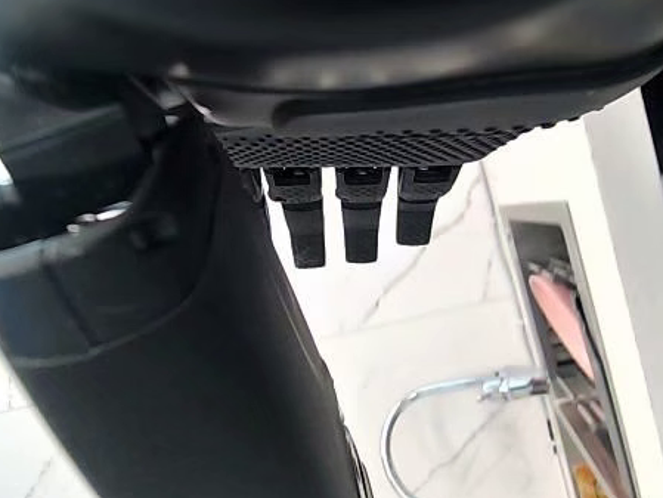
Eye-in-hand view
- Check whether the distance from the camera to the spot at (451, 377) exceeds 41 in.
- no
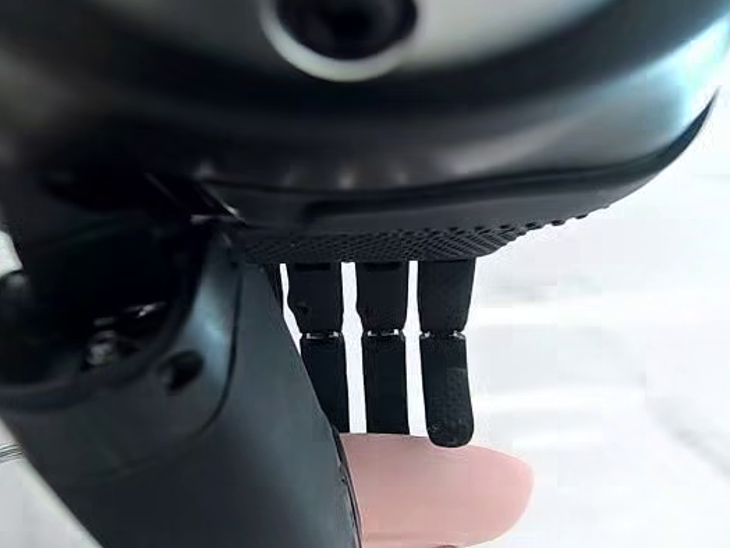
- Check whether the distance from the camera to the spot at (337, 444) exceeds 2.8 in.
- yes
